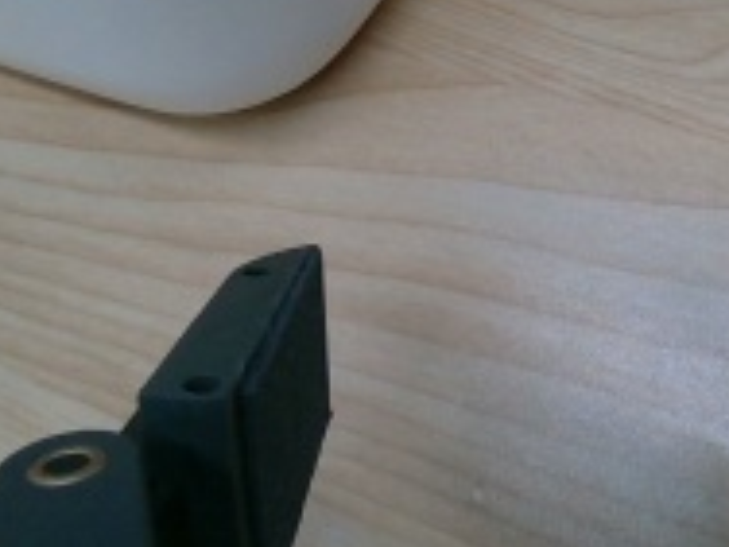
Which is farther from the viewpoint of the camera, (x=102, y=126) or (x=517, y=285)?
(x=102, y=126)

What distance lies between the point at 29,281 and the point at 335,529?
0.255 ft

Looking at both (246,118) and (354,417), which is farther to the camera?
(246,118)

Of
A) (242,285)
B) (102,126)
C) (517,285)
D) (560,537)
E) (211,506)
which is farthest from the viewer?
(102,126)

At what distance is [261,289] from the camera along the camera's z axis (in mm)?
92

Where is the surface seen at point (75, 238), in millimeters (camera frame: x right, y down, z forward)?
(-53, -7, 166)

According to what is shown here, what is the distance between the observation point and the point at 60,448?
0.072 m

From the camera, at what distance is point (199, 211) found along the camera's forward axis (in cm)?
16.1

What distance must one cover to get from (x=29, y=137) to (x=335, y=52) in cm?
6.9

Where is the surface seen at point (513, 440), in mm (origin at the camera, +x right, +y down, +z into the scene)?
(23, 25, 124)

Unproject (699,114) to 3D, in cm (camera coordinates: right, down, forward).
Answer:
(6.0, -2.8, 14.4)

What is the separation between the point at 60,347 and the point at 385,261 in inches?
2.33

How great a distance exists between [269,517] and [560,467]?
0.057 m

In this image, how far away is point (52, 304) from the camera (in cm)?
16.0

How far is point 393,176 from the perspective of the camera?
0.504 ft

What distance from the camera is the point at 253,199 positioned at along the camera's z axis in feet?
0.523

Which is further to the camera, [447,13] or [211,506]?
[447,13]

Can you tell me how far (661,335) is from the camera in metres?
0.126

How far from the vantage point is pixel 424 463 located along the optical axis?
126 millimetres

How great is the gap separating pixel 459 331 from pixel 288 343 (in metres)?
0.054

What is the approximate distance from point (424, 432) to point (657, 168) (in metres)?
0.060

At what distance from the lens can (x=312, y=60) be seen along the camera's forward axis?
156mm

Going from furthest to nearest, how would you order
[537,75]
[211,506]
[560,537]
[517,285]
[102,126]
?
[102,126] → [537,75] → [517,285] → [560,537] → [211,506]
